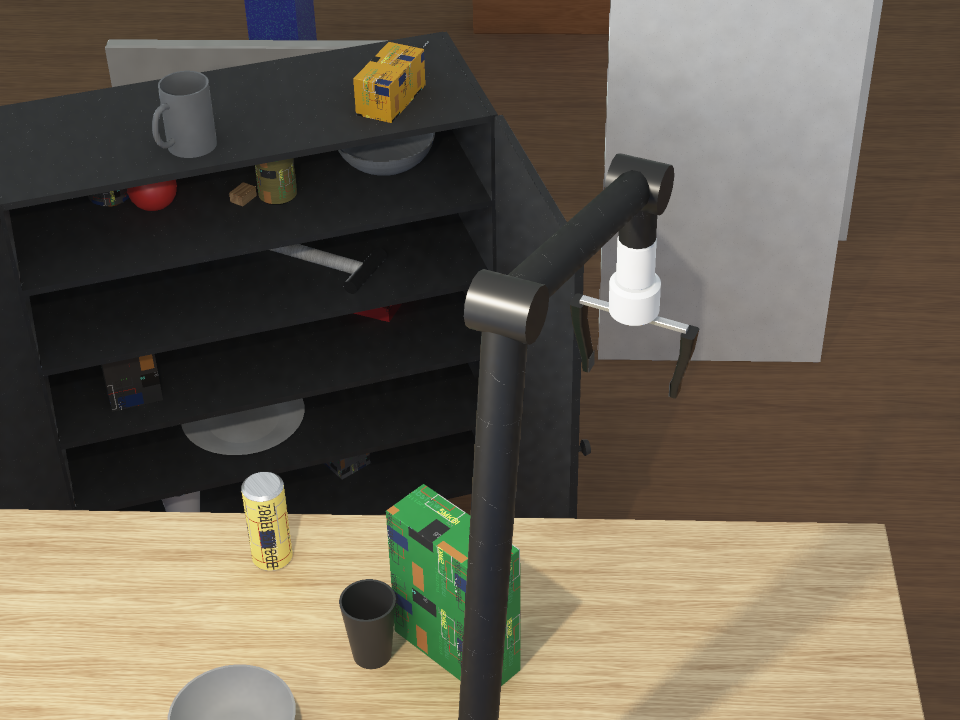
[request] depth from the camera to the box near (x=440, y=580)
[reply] Approximately 1.92 m
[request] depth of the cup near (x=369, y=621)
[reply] Approximately 1.95 m
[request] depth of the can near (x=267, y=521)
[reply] Approximately 2.09 m
